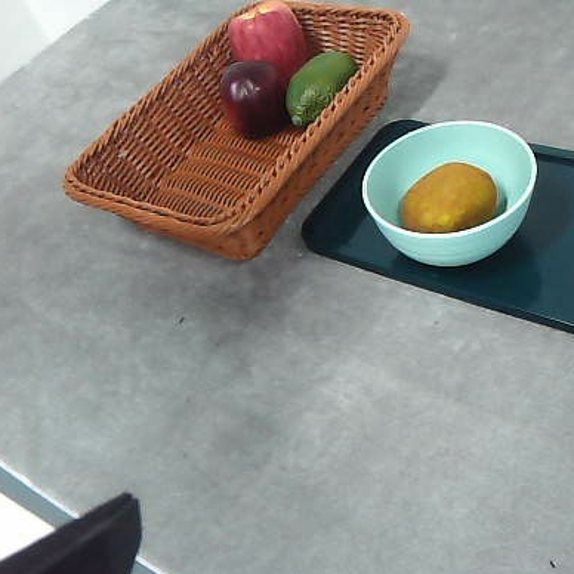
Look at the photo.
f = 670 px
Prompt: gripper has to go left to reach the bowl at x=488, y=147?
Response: No.

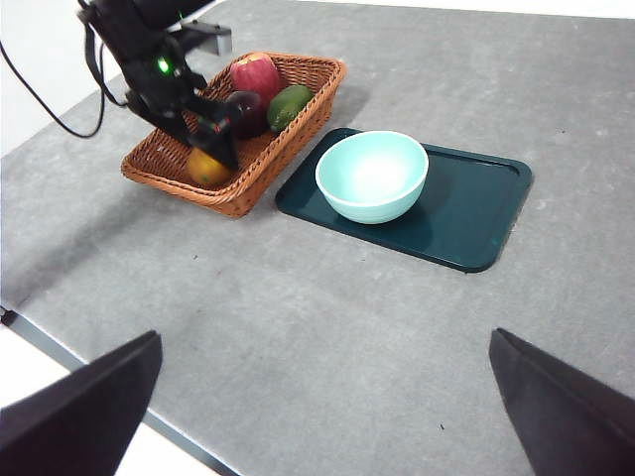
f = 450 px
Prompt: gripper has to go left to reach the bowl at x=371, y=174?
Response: No.

